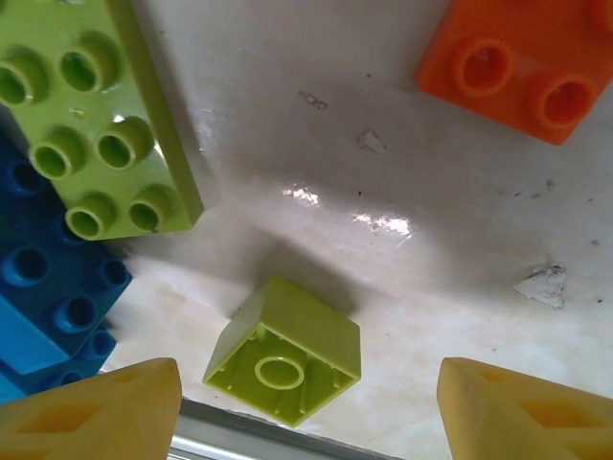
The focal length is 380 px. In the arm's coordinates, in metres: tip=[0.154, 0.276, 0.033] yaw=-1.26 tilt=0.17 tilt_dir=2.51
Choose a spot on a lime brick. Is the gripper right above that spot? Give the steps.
Lime brick: at (284, 350)
Where the gripper would land: (312, 355)
Offset right in the picture ≈ -0.007 m
Offset up in the picture ≈ 0.001 m
Picture right, in the arm's axes = (cos(yaw), sin(yaw)) = (cos(-1.26), sin(-1.26)) = (0.306, -0.952)
Picture up, in the arm's axes = (-sin(yaw), cos(yaw)) = (0.952, 0.306)
Move = offset right × picture right + offset up × picture up = -0.007 × (0.306, -0.952) + 0.001 × (0.952, 0.306) = (-0.001, 0.007) m
New position = tip + move = (0.154, 0.276) + (-0.001, 0.007) = (0.153, 0.283) m
Distance to move = √((-0.001)² + 0.007²) = 0.007 m
Lined up (within 0.02 m)? 0.007 < 0.02, so yes
